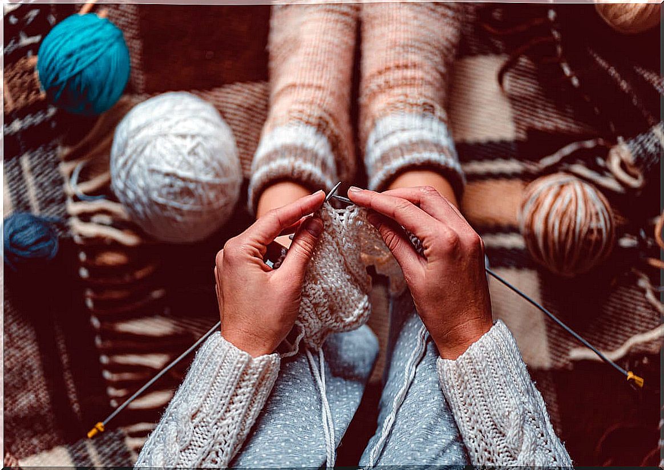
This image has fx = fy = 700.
Q: what is distance of the cream knitted swatch to the camera
No need to be exact. Write numbers in words.
A: sixty-one centimetres
Q: What's the range from the camera to the beige and brown striped yarn ball near 566,223? No need to be exact. Write numbers in words.
A: seventy centimetres
Q: Can you tell me whether the cream knitted sock near 308,97 or point 365,248 is closer to the camera?
A: point 365,248
Q: Tell me the distance from the viewpoint to point 145,268. No need to be exact. Write numbers in words.
A: seventy-six centimetres
Q: Measure how far the cream knitted sock near 308,97 and the cream knitted swatch near 343,275 are from each other. No need to be exact. Write numbers in words.
A: twenty-two centimetres
Q: I want to know how far the yarn ball near 175,167 is from the camera. No need to be exact. Write numbers in words.
A: sixty-seven centimetres
